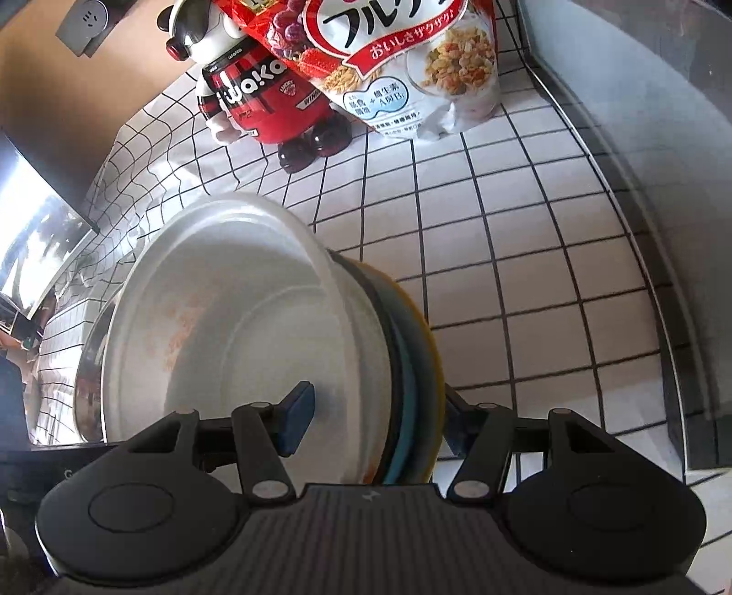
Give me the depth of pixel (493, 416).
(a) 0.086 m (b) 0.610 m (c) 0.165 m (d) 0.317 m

a

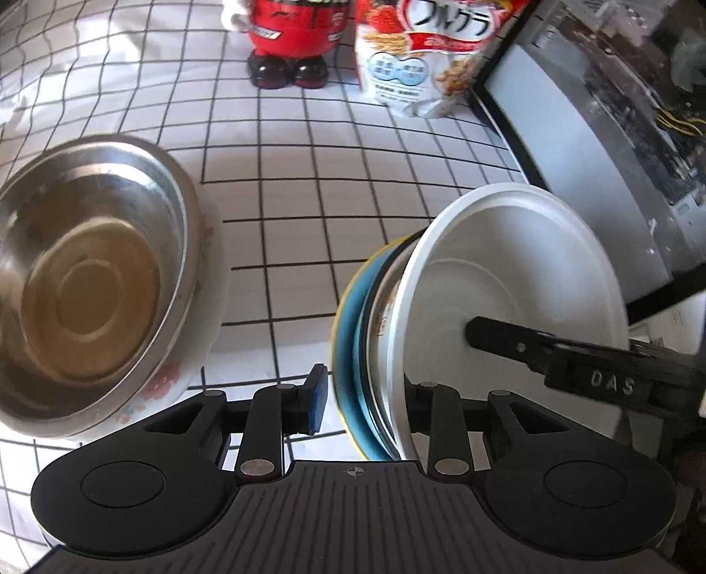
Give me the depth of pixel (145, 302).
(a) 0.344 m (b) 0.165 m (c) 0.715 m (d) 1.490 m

b

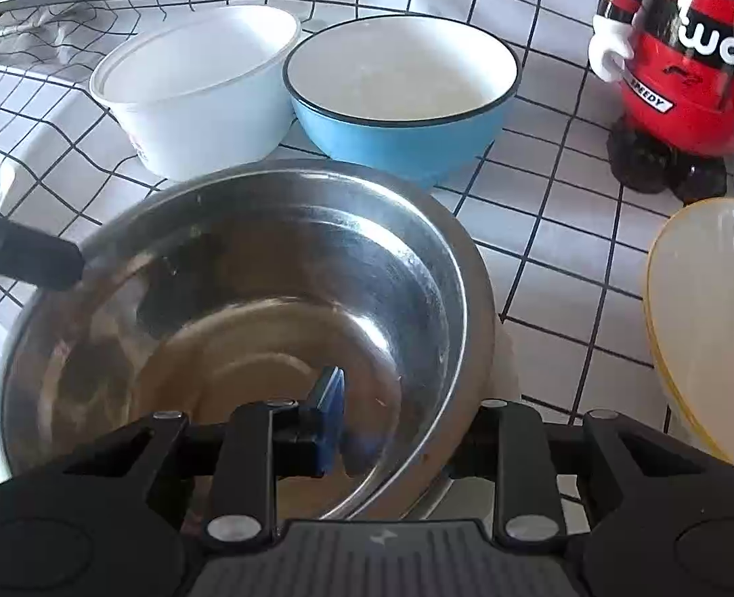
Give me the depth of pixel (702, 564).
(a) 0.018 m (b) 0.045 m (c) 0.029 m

b

